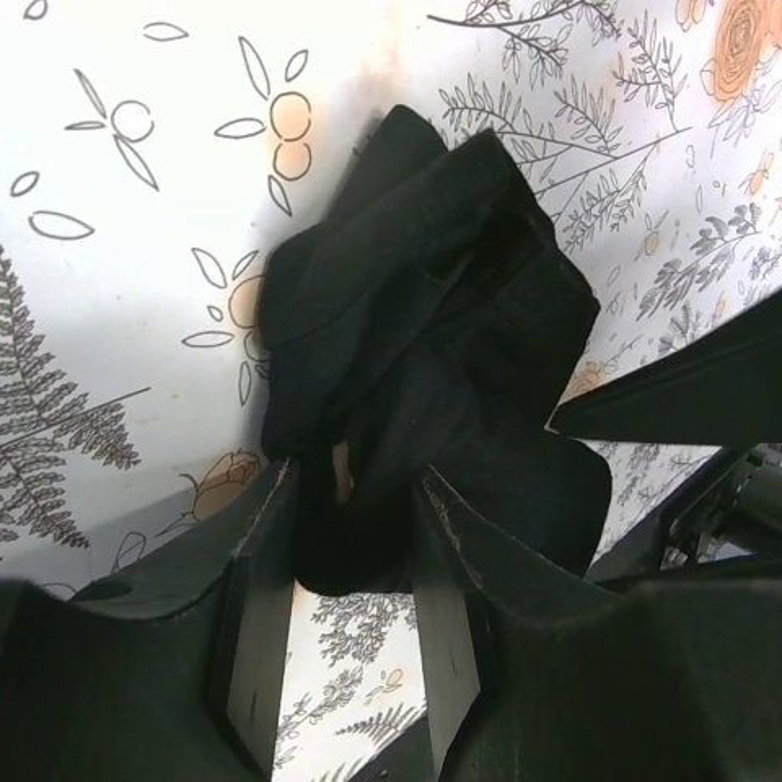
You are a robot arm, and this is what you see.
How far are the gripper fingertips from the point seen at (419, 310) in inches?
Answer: 1.6 inches
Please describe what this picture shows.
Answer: A crumpled piece of black fabric lies on a white surface with a botanical print, with the dark jaws of a gripper at the lower part of the view and another dark, pointed object at the right.
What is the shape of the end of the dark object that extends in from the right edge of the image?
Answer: It tapers to a point.
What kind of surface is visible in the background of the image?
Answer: It is a white surface printed with dark outlines of leaves and branches and with orange-tinted flowers.
